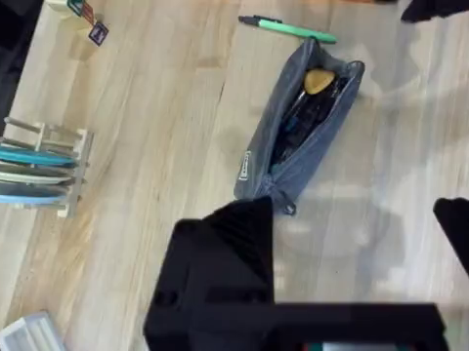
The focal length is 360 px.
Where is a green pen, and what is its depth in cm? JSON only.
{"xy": [258, 20], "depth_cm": 51.6}
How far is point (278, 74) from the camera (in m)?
0.51
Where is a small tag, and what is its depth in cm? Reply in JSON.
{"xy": [242, 178], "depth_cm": 45.0}
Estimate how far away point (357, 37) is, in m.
0.51
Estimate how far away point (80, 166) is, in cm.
50.4
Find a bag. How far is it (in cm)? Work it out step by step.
Position in the image: (269, 178)
Edge pixels: (263, 112), (329, 144)
Apparent size = sqrt((329 - 263)**2 + (144 - 112)**2) = 73 px
Real size ~ 8.6 cm
Depth = focal length * real size / apparent size = 360 * 8.6 / 73 = 42.4 cm
